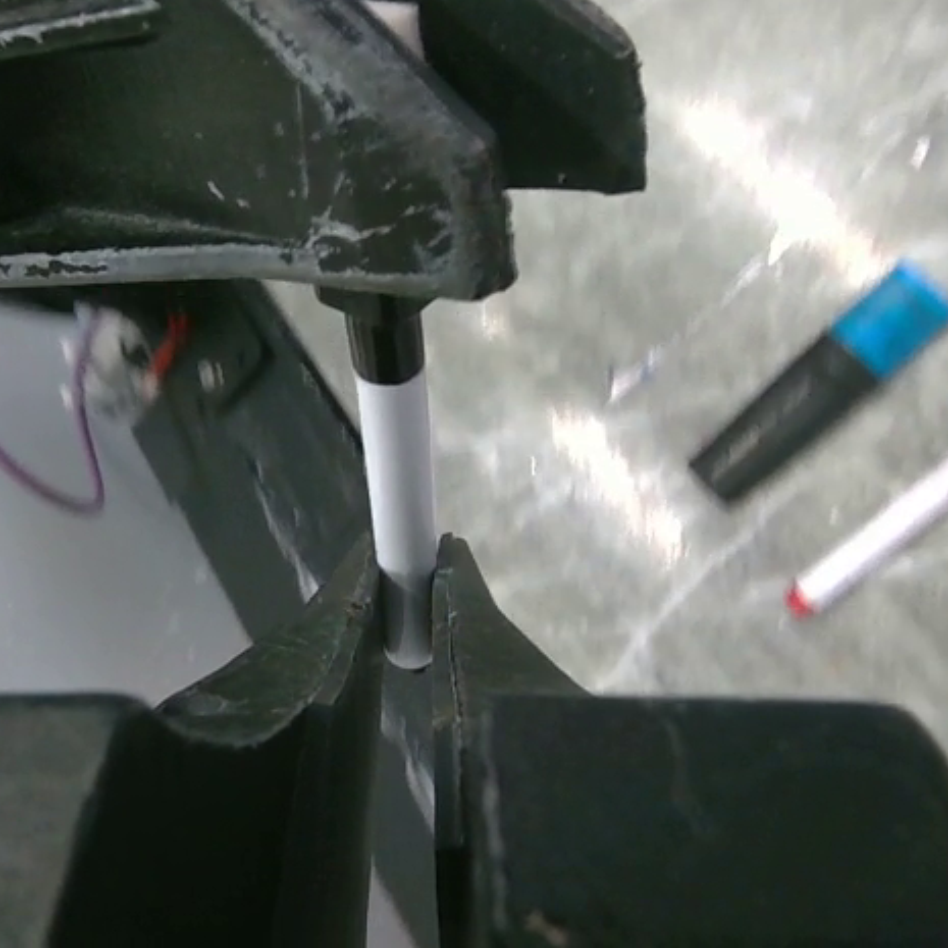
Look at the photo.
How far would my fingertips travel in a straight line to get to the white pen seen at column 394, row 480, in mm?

approximately 35 mm

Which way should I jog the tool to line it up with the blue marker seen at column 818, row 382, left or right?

right

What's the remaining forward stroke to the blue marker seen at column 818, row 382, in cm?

approximately 12 cm

